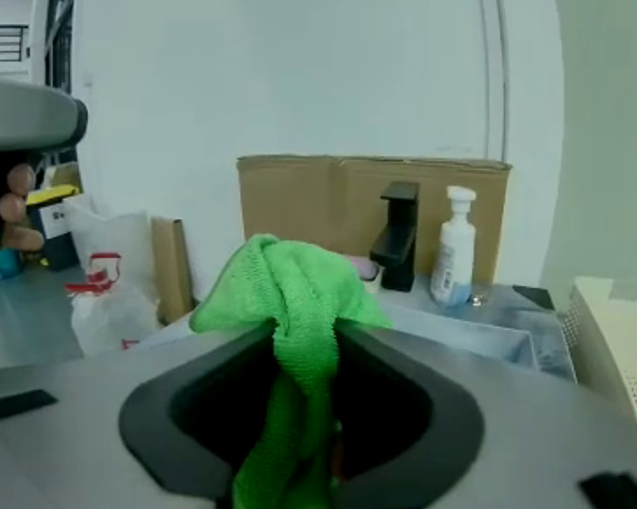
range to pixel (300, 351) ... 10.5 cm
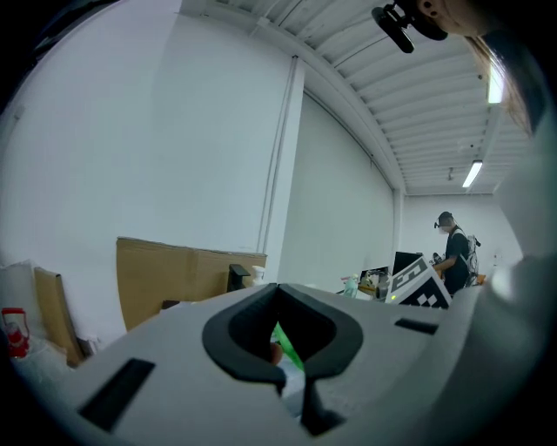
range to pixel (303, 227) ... 101.6 cm
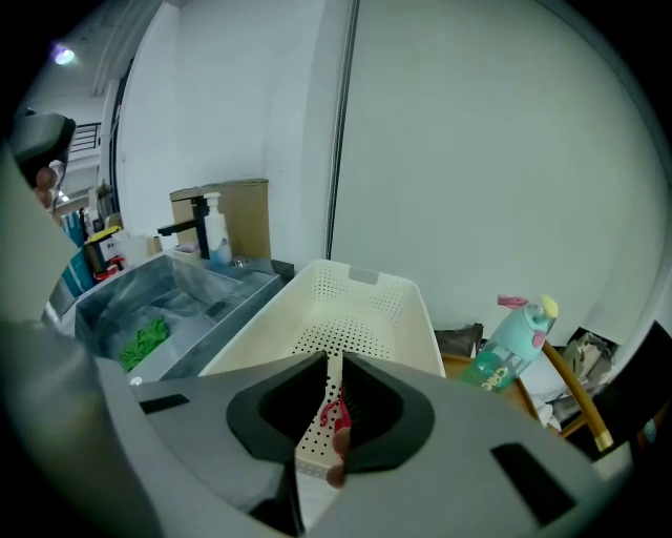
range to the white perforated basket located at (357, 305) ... 40.7 cm
